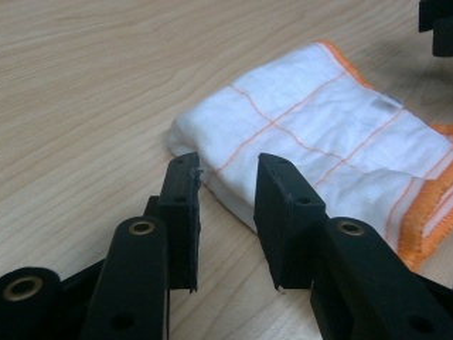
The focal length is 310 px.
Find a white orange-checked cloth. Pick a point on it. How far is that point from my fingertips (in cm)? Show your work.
Where the fingertips would meet: pixel (225, 190), depth ≈ 11.4 cm
White orange-checked cloth: pixel (300, 111), depth ≈ 18.0 cm
Forward = object depth - fingertip depth = 18.0 - 11.4 = 6.6 cm
Right of the fingertips ≈ 5.0 cm
Down from the fingertips ≈ -4.2 cm
Straight-line distance = sqrt(forward^2 + right^2 + down^2) = sqrt(6.6^2 + 5.0^2 + (-4.2)^2) = 9.3 cm
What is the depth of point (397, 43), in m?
0.279
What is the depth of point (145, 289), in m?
0.054
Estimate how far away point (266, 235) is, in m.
0.089
